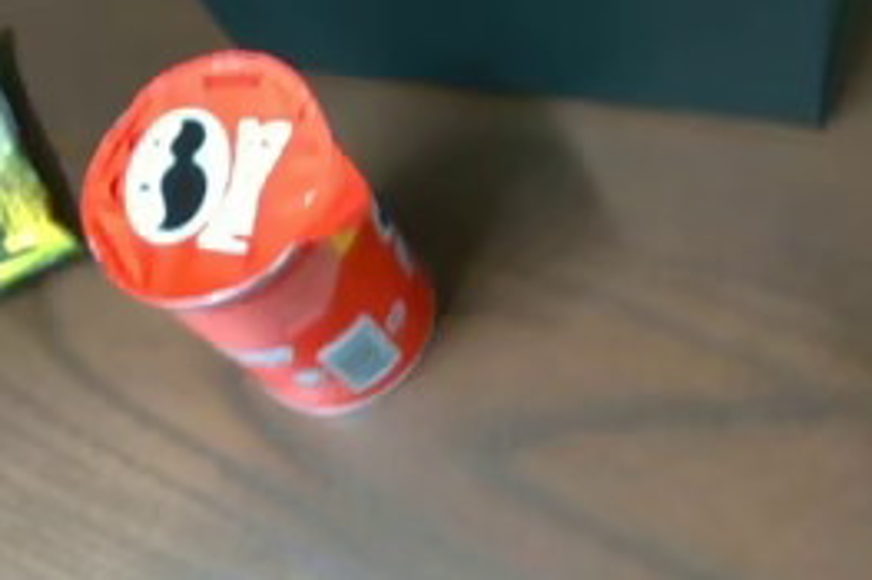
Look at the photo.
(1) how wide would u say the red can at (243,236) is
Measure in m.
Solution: Around 0.059 meters across.
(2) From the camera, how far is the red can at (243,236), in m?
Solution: Somewhere near 0.267 meters.
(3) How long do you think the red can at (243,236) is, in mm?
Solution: I'd put the red can at (243,236) at 113 millimeters.
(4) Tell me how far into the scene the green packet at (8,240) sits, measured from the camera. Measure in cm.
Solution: Looks like 39.9 centimeters.
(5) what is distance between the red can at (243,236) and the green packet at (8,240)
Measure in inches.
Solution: About 6.6 inches, straight-line.
